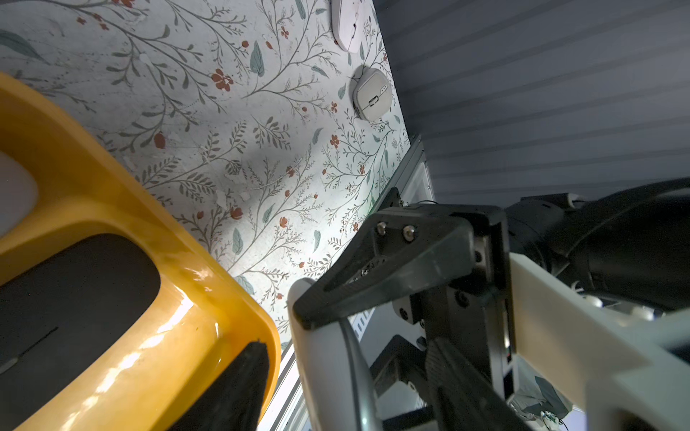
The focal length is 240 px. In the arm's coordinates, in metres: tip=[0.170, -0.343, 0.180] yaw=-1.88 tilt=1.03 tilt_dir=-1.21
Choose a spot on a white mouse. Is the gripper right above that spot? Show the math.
White mouse: at (348, 23)
Where the gripper would land: (344, 351)
Gap right in the image ≈ 0.174 m
Gap up in the image ≈ 0.325 m
Image right, in the arm's axes = (cos(yaw), sin(yaw)) = (cos(-1.88), sin(-1.88)) = (-0.304, -0.953)
Image up, in the arm's axes = (-sin(yaw), cos(yaw)) = (0.953, -0.304)
Move = gap right × image right + gap up × image up = 0.174 × (-0.304, -0.953) + 0.325 × (0.953, -0.304) = (0.257, -0.265) m
New position = tip + move = (0.170, -0.343) + (0.257, -0.265) = (0.427, -0.608) m
Distance to move = √(0.257² + (-0.265)²) = 0.369 m
Lined up (within 0.02 m)? 0.369 ≥ 0.02, so no
